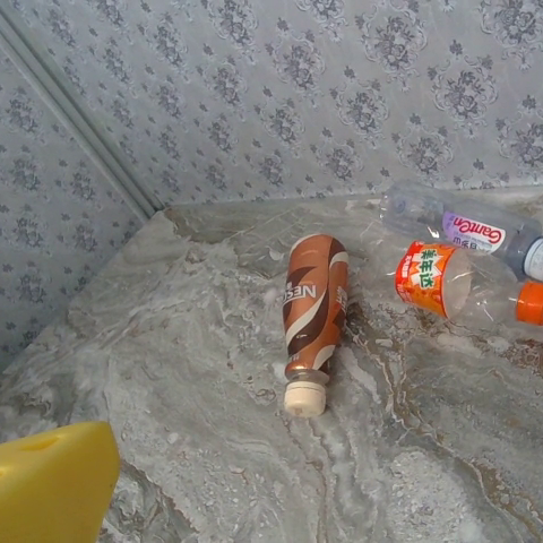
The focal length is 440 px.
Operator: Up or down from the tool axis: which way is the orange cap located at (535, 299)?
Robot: down
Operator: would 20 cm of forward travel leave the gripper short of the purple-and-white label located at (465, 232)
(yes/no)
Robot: Yes
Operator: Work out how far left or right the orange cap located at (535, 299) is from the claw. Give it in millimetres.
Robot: 144 right
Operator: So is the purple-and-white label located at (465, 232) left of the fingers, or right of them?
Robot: right
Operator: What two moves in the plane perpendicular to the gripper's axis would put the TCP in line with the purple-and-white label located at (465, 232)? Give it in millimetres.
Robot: 114 right, 56 down
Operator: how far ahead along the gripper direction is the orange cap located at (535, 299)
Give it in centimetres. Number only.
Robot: 20.0
